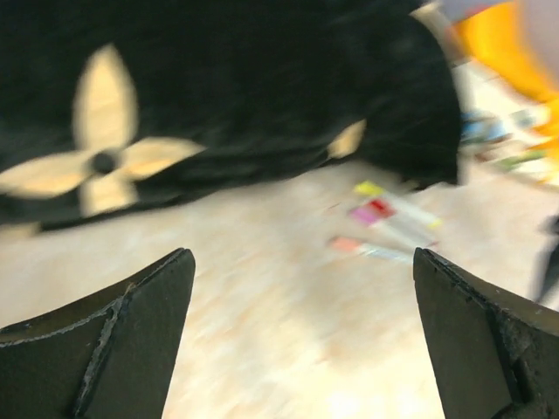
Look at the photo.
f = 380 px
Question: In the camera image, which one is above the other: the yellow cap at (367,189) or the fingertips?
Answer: the yellow cap at (367,189)

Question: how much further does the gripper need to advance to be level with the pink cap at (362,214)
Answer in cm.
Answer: 21.6cm

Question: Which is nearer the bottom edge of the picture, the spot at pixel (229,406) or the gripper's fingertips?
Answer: the spot at pixel (229,406)

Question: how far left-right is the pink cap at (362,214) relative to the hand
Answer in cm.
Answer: right: 7.3cm

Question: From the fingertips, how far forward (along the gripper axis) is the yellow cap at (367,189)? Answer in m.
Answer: 0.251m

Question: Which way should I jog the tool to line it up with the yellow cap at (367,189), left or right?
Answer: right

